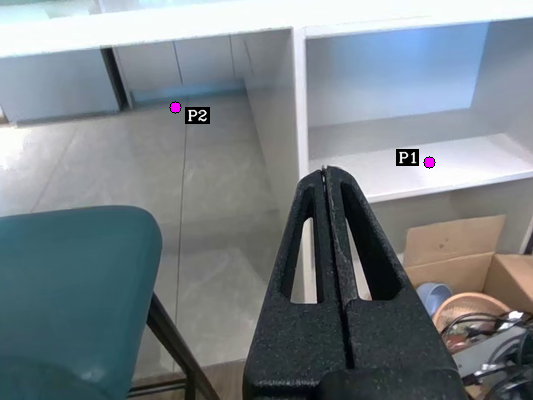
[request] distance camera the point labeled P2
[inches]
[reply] 94.0
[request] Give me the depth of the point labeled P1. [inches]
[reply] 35.4
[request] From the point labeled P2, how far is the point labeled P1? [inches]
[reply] 71.0
